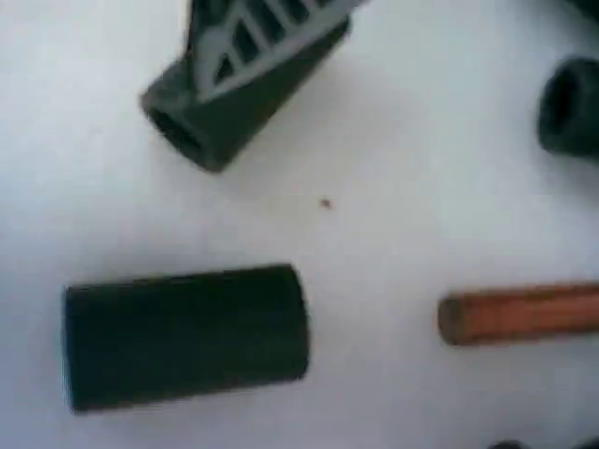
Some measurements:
I want to know how far the spot at <497, 120> is from the camera. Around 165 mm
I want to know how far the spot at <561, 368> is from the camera. Around 180 mm
I want to know how far the spot at <475, 422> is from the camera. Around 186 mm
